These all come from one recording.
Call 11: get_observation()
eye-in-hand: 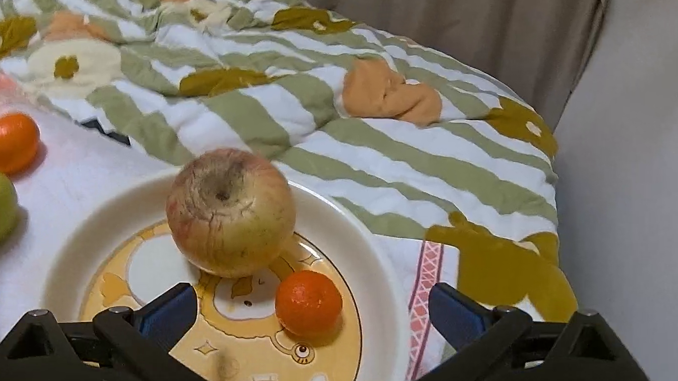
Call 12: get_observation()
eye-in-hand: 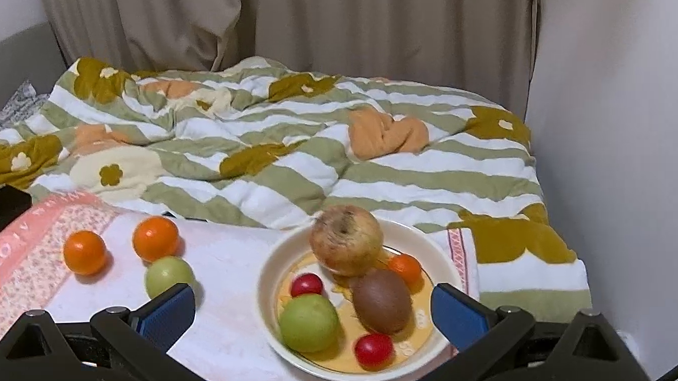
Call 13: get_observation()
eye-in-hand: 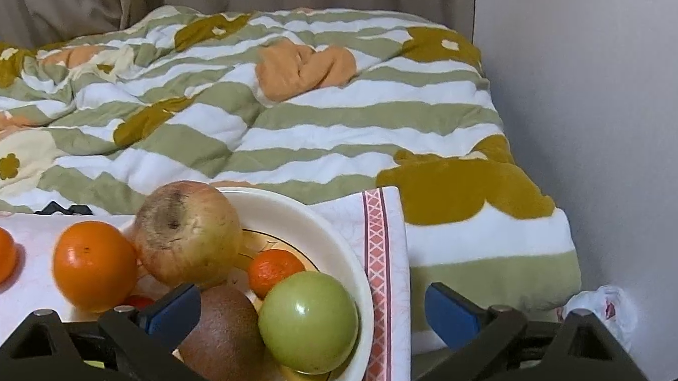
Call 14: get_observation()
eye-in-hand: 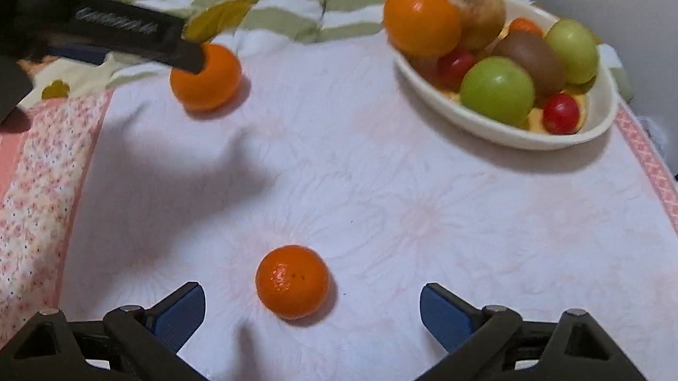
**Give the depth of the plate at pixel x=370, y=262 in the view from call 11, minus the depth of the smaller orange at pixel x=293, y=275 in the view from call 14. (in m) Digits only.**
0.037

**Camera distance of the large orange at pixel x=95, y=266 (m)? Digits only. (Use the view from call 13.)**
0.191

